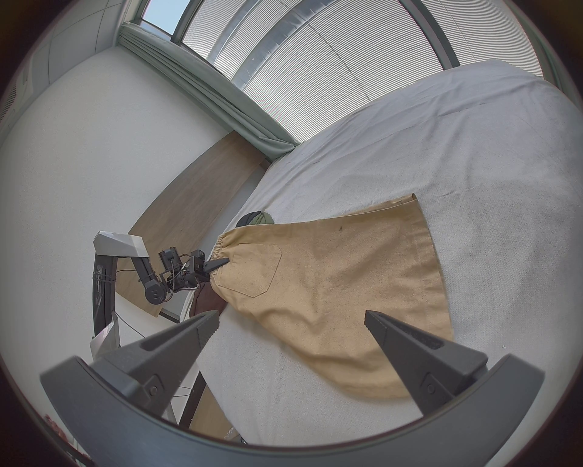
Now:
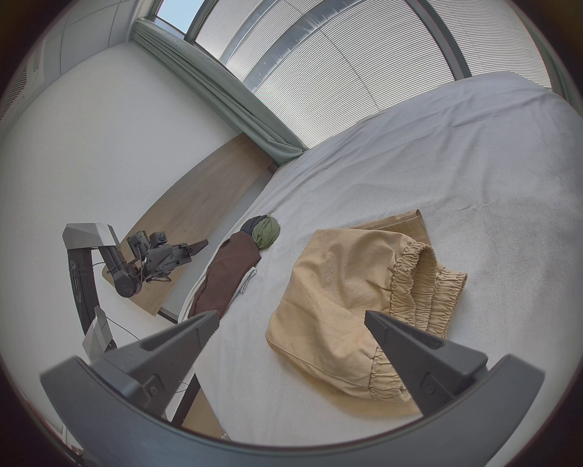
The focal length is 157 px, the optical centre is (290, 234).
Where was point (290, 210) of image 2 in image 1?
[283, 204]
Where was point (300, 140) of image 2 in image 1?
[291, 136]
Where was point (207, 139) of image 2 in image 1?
[198, 139]
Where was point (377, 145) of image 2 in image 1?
[366, 137]
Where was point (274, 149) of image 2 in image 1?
[266, 146]
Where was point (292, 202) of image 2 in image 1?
[285, 197]
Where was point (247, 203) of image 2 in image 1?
[241, 200]
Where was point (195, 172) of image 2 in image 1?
[188, 173]
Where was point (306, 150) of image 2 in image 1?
[297, 144]
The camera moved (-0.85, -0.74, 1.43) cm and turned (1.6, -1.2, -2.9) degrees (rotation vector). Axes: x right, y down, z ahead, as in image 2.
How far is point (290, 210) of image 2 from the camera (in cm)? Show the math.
Same point in image 1: (283, 204)
Lens distortion: small
Without the rotation = (283, 204) rotated by (-1.6, 1.2, 2.9) degrees = (288, 208)
Parallax in x = 288 − 290 = -2 px, too small to triangulate
Depth by eye ≈ 57.8 cm
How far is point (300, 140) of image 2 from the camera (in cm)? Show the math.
Same point in image 1: (291, 136)
Lens distortion: too large to triangulate
Depth by eye ≈ 118.6 cm
